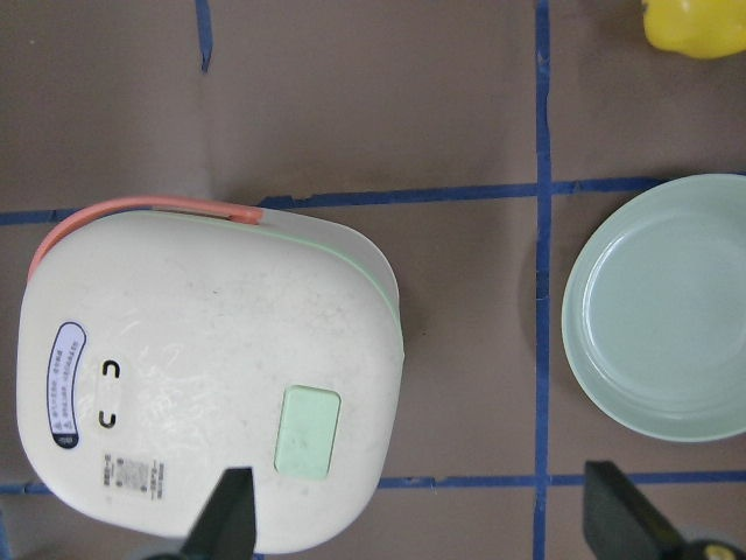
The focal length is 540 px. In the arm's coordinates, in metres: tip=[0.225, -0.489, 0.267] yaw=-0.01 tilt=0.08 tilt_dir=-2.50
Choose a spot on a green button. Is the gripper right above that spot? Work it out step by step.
Green button: at (309, 408)
Where the gripper would land: (414, 304)
Gap right in the picture ≈ -0.049 m
Gap up in the picture ≈ -0.012 m
Picture right, in the arm's axes = (cos(yaw), sin(yaw)) = (cos(-0.01), sin(-0.01)) = (1.000, -0.010)
Picture up, in the arm's axes = (-sin(yaw), cos(yaw)) = (0.010, 1.000)
Move = gap right × picture right + gap up × picture up = -0.049 × (1.000, -0.010) + (-0.012) × (0.010, 1.000) = (-0.049, -0.012) m
Goal = tip + move = (0.225, -0.489) + (-0.049, -0.012) = (0.176, -0.501) m
Distance to move = √((-0.049)² + (-0.012)²) = 0.050 m
Lined up (within 0.02 m)? 0.050 ≥ 0.02, so no
